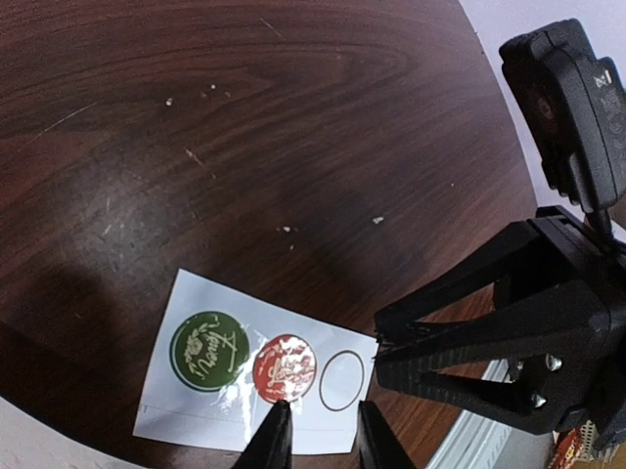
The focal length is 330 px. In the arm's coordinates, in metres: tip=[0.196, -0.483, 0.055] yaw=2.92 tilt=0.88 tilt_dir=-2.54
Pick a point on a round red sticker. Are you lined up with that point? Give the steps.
Round red sticker: at (286, 366)
Going straight down, the gripper lands at: (255, 384)
Gap right in the image ≈ 0.015 m
Gap up in the image ≈ 0.006 m
Image right, in the arm's axes = (cos(yaw), sin(yaw)) = (cos(2.92), sin(2.92)) = (-0.976, 0.220)
Image up, in the arm's axes = (-sin(yaw), cos(yaw)) = (-0.220, -0.976)
Move = gap right · image right + gap up · image up = 0.015 · (-0.976, 0.220) + 0.006 · (-0.220, -0.976) = (-0.016, -0.003) m
Goal = tip + move = (0.196, -0.483) + (-0.016, -0.003) = (0.180, -0.486) m
Length of the move = √((-0.016)² + (-0.003)²) = 0.016 m
Lined up (within 0.02 m)? 0.016 < 0.02, so yes
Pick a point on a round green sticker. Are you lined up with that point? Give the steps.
Round green sticker: at (209, 351)
Going straight down, the gripper lands at: (255, 384)
Gap right in the image ≈ -0.021 m
Gap up in the image ≈ 0.016 m
Image right, in the arm's axes = (cos(yaw), sin(yaw)) = (cos(2.92), sin(2.92)) = (-0.976, 0.220)
Image up, in the arm's axes = (-sin(yaw), cos(yaw)) = (-0.220, -0.976)
Move = gap right · image right + gap up · image up = -0.021 · (-0.976, 0.220) + 0.016 · (-0.220, -0.976) = (0.017, -0.020) m
Goal = tip + move = (0.196, -0.483) + (0.017, -0.020) = (0.213, -0.503) m
Length of the move = √(0.017² + (-0.020)²) = 0.026 m
Lined up (within 0.02 m)? 0.026 ≥ 0.02, so no
